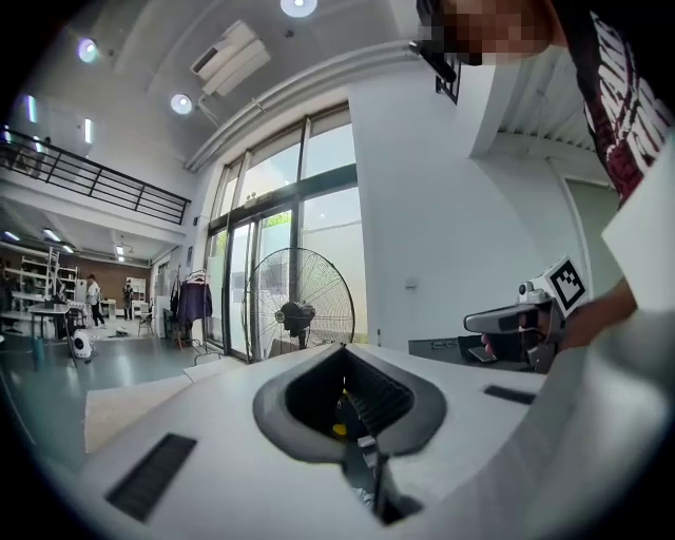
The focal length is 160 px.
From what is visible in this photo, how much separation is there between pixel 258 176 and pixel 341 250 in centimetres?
236.7

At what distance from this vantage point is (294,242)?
6.515 ft

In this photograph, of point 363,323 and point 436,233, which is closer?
point 436,233

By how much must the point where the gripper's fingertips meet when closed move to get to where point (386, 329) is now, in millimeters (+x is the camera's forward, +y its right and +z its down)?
(1109, 384, 464)

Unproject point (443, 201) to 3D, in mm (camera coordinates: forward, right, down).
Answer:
(1160, 894, -547)

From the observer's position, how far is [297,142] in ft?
7.883

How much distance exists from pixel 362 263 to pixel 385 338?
788mm

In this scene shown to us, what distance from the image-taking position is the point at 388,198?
4.408ft

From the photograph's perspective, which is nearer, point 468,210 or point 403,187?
point 468,210

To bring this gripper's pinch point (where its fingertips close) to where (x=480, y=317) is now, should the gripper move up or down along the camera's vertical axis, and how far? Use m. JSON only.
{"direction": "down", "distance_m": 0.021}

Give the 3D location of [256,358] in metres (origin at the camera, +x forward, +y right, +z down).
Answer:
(1.982, -1.182, 1.338)

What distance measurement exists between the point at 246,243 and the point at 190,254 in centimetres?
167.1

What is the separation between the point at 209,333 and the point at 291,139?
13.944ft

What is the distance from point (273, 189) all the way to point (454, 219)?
2.556 meters

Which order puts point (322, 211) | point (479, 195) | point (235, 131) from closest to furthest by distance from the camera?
point (479, 195)
point (322, 211)
point (235, 131)

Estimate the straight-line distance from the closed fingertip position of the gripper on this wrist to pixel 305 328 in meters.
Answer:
0.867

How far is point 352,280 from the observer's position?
1.688 m

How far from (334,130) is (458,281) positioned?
2745mm

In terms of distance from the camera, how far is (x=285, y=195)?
211.9 centimetres

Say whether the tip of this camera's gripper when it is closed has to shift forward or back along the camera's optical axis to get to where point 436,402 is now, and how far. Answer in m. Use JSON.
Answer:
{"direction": "back", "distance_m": 0.067}

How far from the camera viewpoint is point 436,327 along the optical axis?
1079 mm

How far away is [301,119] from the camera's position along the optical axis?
2.417 m

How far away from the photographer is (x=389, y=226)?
1.315 metres

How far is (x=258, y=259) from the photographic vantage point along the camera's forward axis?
225.0cm

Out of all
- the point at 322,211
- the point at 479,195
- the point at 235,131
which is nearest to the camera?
the point at 479,195

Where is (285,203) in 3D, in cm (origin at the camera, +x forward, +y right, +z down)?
(216.4, -76.8, -91.8)

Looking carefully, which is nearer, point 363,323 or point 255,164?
point 363,323
